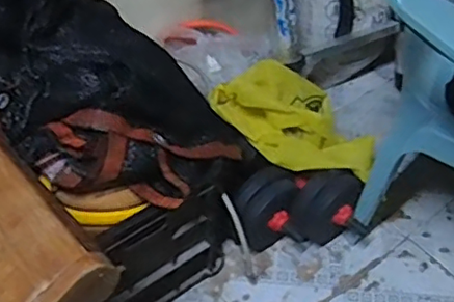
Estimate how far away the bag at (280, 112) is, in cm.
133.5
